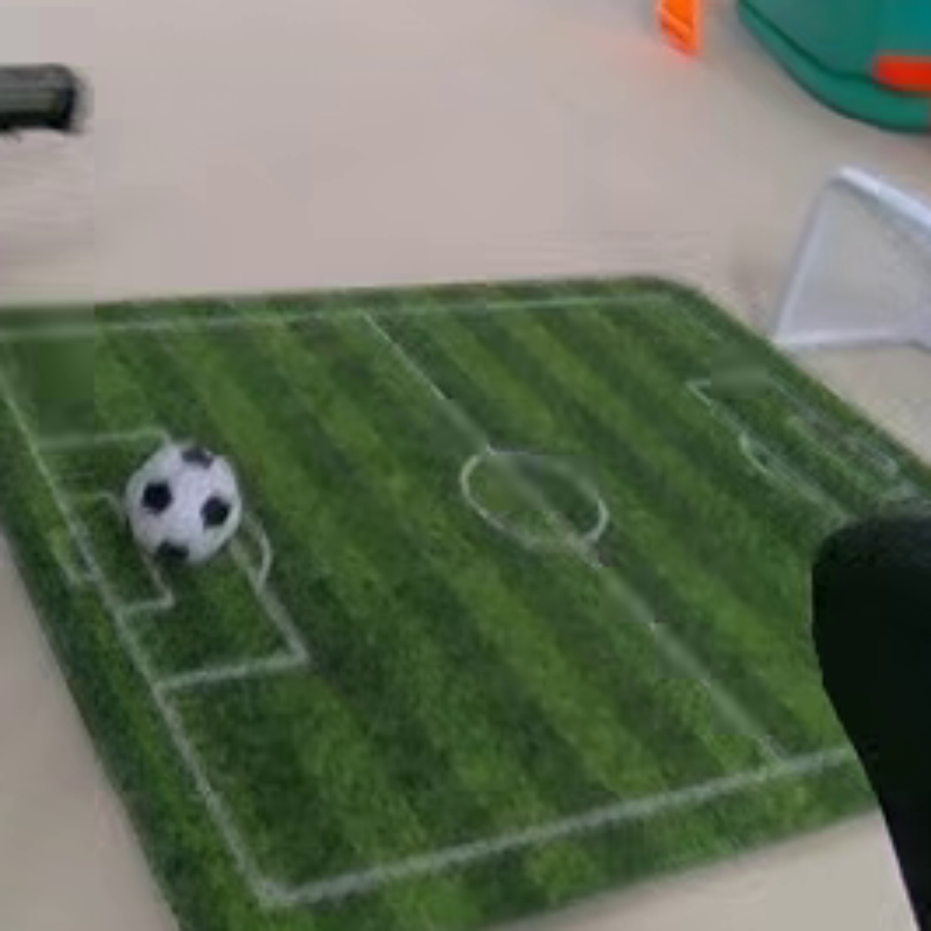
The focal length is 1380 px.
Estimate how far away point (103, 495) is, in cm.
28.2
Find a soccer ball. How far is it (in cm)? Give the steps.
Position in the image: (183, 495)
Endpoints: (183, 442), (183, 561)
Span in pixels = 561 - 442 = 119 px
Real span ≈ 2.3 cm
Depth = focal length · real span / span in pixels = 1380 · 2.3 / 119 = 26.7 cm
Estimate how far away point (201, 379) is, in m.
0.326
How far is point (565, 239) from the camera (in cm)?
43.7
